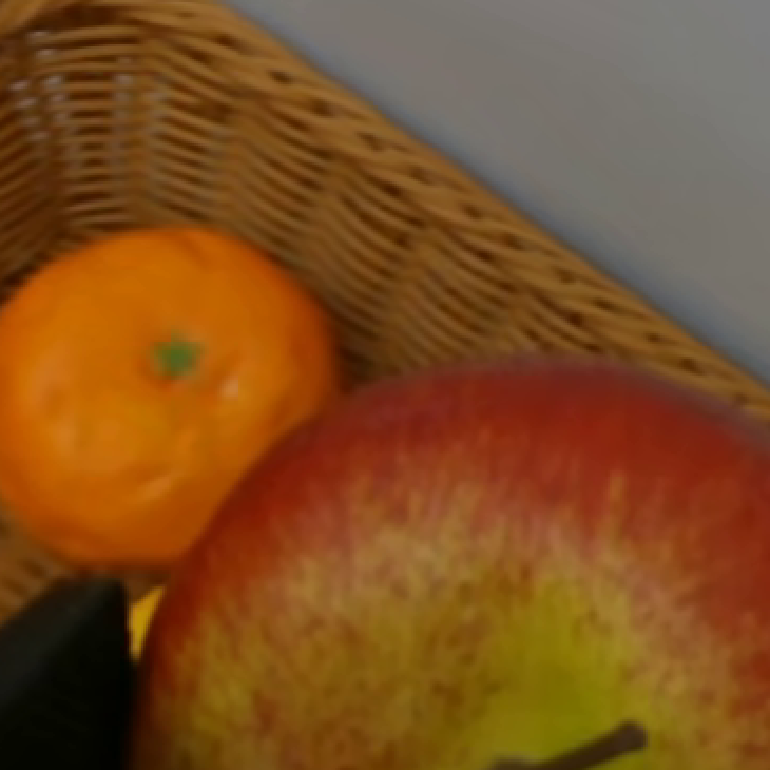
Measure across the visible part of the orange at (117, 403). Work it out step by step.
Real size: about 7.2 cm
Edge pixels: (9, 515), (262, 255)
Size in pixels = sqrt((262 - 9)^2 + (515 - 255)^2) = 363 px
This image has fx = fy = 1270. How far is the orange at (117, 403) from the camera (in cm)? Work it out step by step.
Distance = focal length * real size / size in pixels = 1270 * 7.2 / 363 = 25.2 cm
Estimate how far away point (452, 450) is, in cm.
10.7
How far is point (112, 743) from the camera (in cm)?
10.9
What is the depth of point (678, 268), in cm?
28.9
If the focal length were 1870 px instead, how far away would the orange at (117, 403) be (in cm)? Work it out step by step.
Distance = focal length * real size / size in pixels = 1870 * 7.2 / 363 = 37.1 cm
